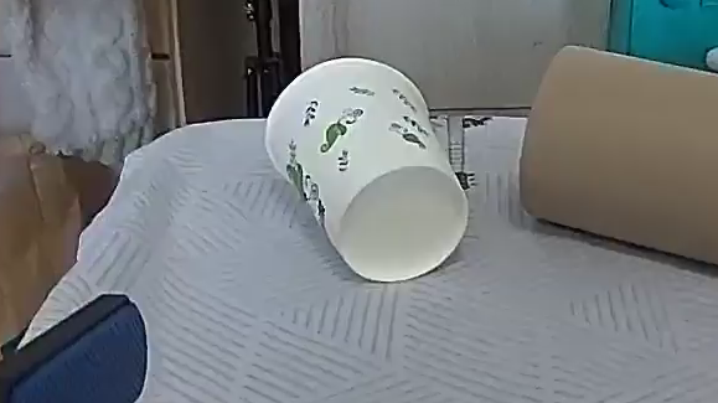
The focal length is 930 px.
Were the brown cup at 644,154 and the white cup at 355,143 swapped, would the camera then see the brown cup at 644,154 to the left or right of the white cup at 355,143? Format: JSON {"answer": "left"}
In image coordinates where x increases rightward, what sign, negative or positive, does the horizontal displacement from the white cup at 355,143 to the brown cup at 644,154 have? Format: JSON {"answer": "positive"}
